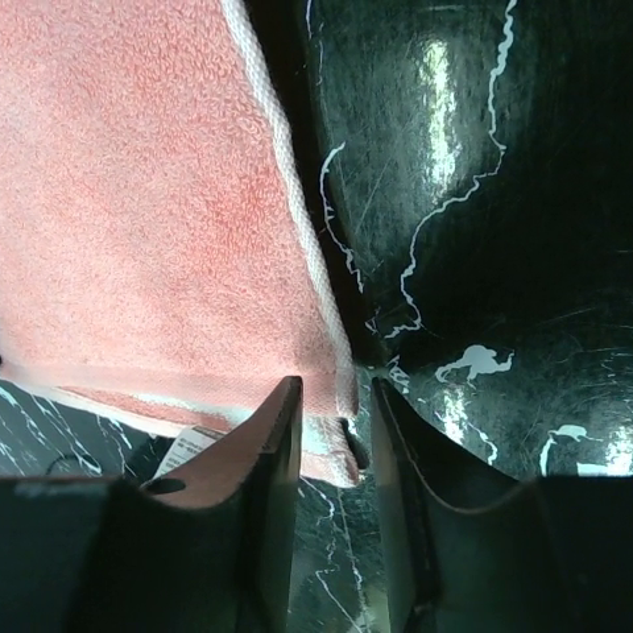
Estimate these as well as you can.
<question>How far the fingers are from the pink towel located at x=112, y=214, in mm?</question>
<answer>About 89 mm</answer>
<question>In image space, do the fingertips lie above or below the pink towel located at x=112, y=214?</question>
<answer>Below</answer>
